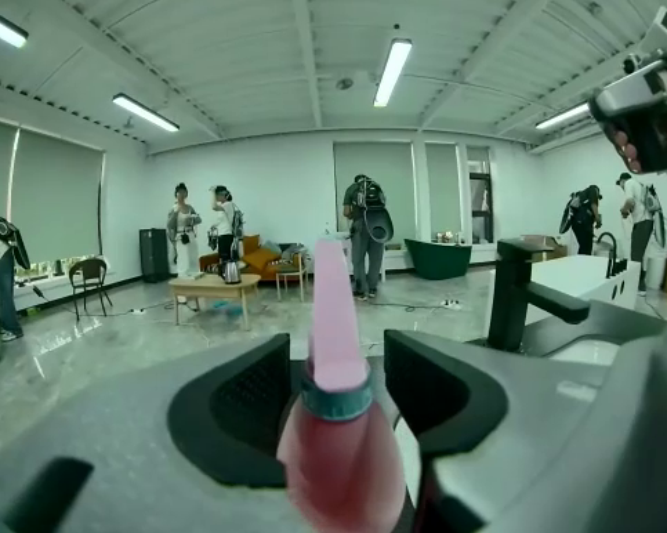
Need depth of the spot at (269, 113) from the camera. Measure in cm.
The spot at (269, 113) appears at a camera distance of 284.6 cm.
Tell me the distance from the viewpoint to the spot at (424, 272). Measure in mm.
Along the camera's viewing axis, the spot at (424, 272) is 3381 mm out.
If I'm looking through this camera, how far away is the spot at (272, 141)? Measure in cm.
The range from the camera to the spot at (272, 141) is 334.2 cm.
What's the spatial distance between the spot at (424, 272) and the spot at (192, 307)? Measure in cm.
Measured point to point, the spot at (424, 272) and the spot at (192, 307) are 349.3 cm apart.
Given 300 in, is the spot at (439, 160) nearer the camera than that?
yes
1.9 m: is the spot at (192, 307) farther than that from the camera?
yes
